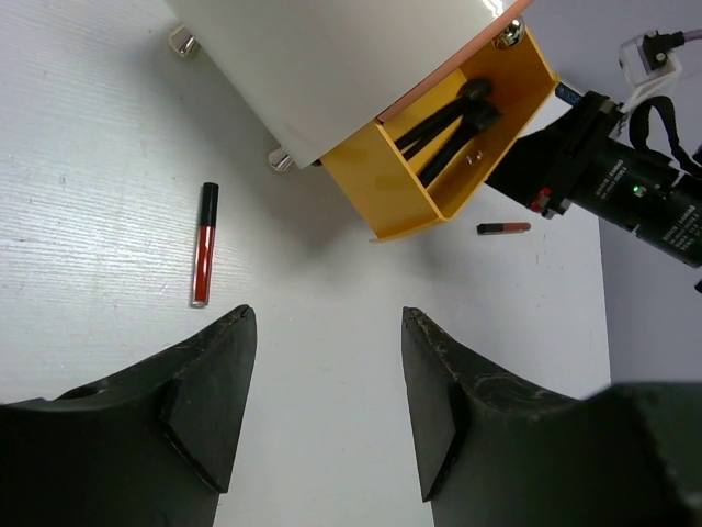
### From where this photo was taken, how far away is the spot at pixel (659,38)?
308 millimetres

### How far from the spot at pixel (410,324) is the spot at pixel (516,396)?
56 millimetres

### which is nearer, the spot at pixel (410,324) or the spot at pixel (30,70)
the spot at pixel (410,324)

### In this photo, does the spot at pixel (516,396) lie less than 50 millimetres from the point the shot was taken from? Yes or no?
no

### What's the distance between the spot at pixel (222,475) and the spot at pixel (457,425)?
67 millimetres

### From the camera's point of view, which is nearer: the spot at pixel (509,377) or the spot at pixel (222,475)?
the spot at pixel (509,377)

